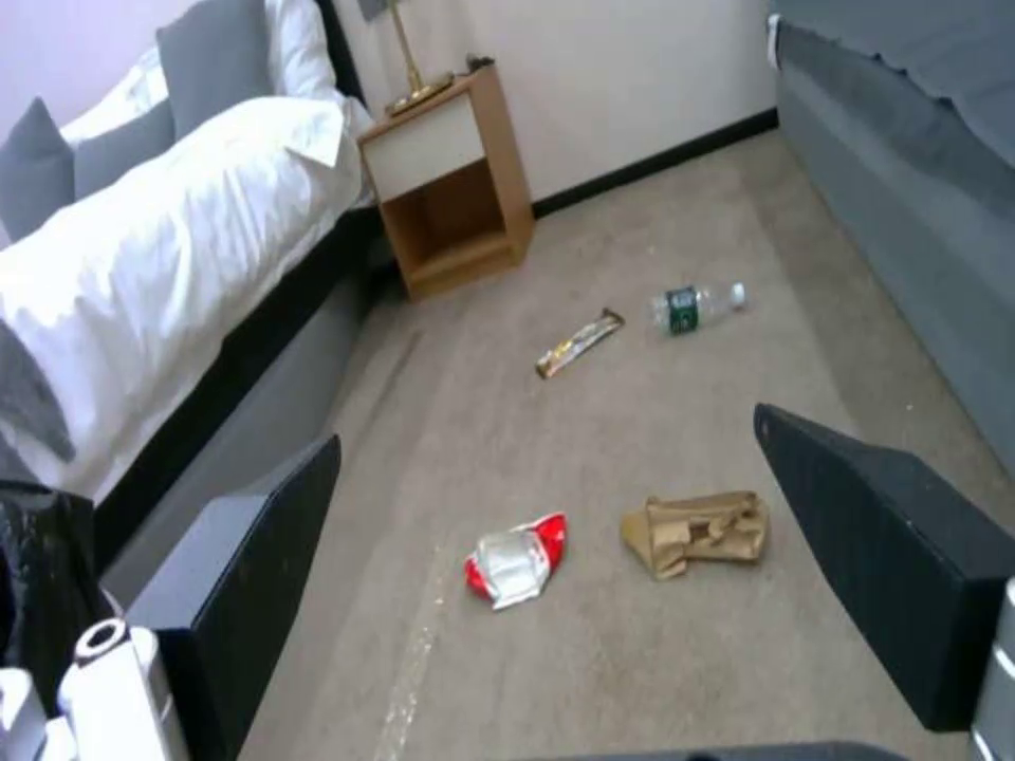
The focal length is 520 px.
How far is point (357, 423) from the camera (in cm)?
130.1
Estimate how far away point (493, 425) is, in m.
1.06
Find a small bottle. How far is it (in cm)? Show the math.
Position in the image: (682, 310)
Edges: (653, 318), (745, 295)
Size in the image = sqrt((745 - 653)^2 + (318 - 295)^2) = 95 px
Physical size: about 17.5 cm
Depth = focal length * physical size / size in the image = 520 * 17.5 / 95 = 95.8 cm
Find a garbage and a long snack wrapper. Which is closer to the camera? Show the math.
Garbage: pixel (509, 569), depth: about 73.5 cm
Long snack wrapper: pixel (569, 350), depth: about 114.4 cm
Depths: 73.5 < 114.4
Answer: garbage
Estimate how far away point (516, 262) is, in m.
1.64
